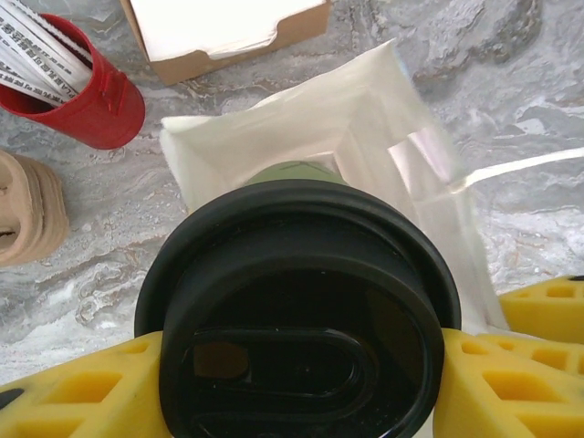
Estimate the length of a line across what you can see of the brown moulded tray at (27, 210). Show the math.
Actual size ≈ 9.9 cm
Opposite edges: (34, 161), (34, 260)
Apparent size = 260 - 161 = 99 px
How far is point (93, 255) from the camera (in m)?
0.416
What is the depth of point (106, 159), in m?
0.423
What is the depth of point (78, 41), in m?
0.336
